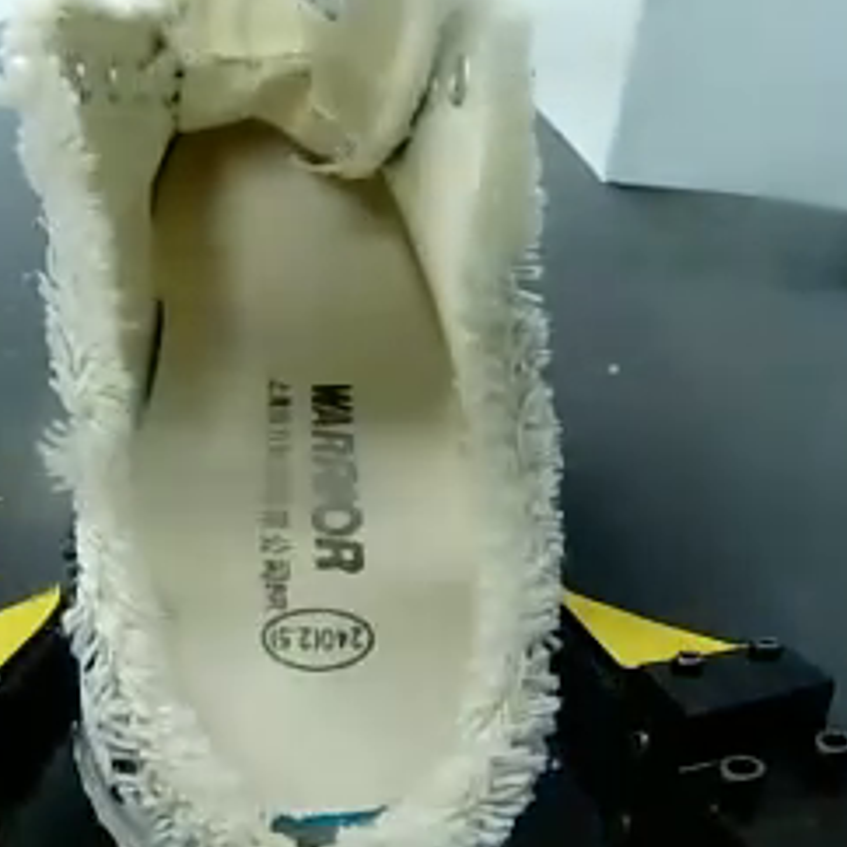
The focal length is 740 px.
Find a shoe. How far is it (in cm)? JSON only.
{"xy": [278, 162], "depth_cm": 18.0}
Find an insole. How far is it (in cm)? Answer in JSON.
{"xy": [299, 470], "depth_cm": 13.5}
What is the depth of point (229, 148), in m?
0.182
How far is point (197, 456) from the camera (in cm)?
13.6
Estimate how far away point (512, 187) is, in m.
0.112
